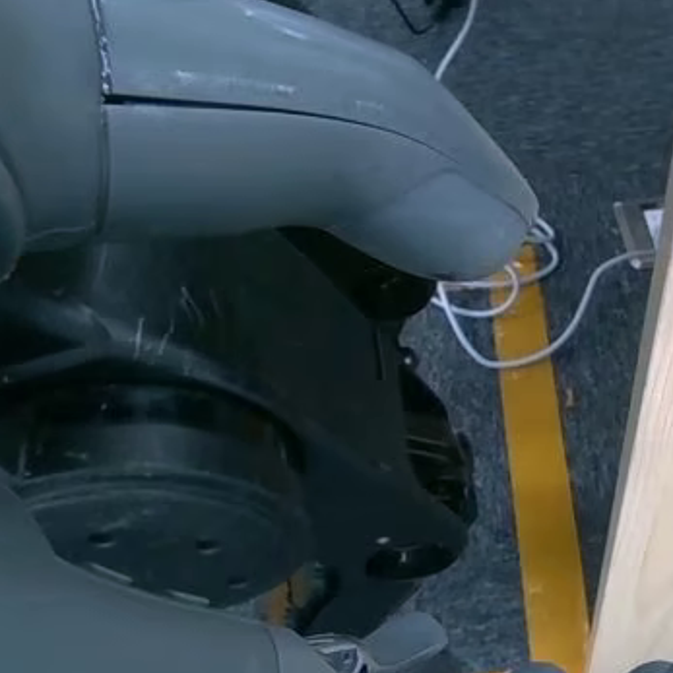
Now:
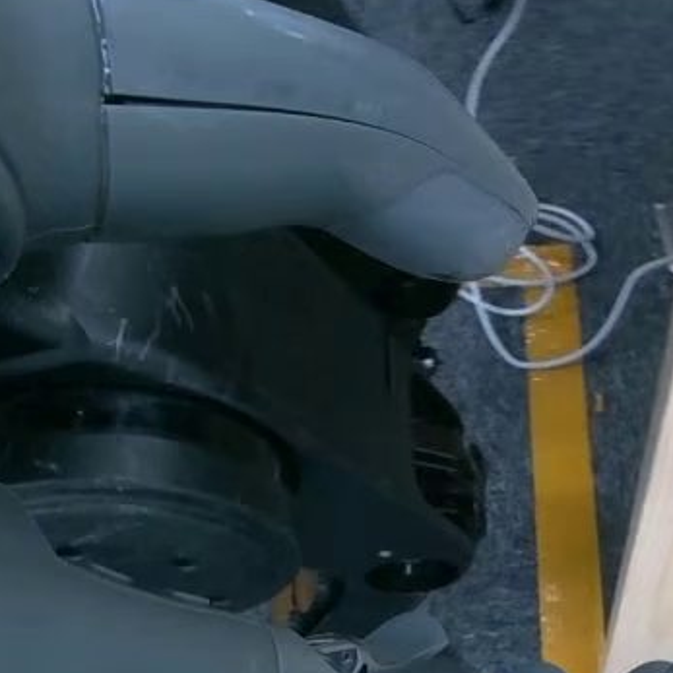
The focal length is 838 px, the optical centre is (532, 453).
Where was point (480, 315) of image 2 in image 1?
[448, 317]
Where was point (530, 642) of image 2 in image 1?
[516, 634]
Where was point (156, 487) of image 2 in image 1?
[181, 472]
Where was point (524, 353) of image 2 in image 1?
[494, 353]
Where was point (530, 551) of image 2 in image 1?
[511, 545]
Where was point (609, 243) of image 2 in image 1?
[570, 242]
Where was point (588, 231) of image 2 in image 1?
[549, 232]
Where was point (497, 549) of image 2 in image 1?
[479, 545]
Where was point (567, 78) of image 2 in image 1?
[520, 84]
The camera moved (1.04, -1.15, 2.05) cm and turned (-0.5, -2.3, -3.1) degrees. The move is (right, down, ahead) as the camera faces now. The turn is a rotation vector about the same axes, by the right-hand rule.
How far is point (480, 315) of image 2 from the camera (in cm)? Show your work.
Same point in image 1: (448, 317)
Lens distortion: small
Without the rotation = (448, 317) rotated by (0.5, 2.3, 3.1) degrees = (489, 306)
Disparity in x = 489 - 480 = 9 px, too small to triangulate
Depth by eye ≈ 92.2 cm
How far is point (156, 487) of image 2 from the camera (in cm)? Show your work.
Same point in image 1: (181, 472)
Lens distortion: small
Without the rotation = (181, 472) rotated by (0.5, 2.3, 3.1) degrees = (220, 447)
Disparity in x = 220 - 156 = 64 px
Pixels from centre = 220 - 532 = -312 px
Depth = (focal length * move right - pixels from centre * move ahead) / disparity = (838 * 1.04 - (-312) * 2.05) / 64 = (871.52 - (-639.6)) / 64 = 1511.12 / 64 = 23.6 cm
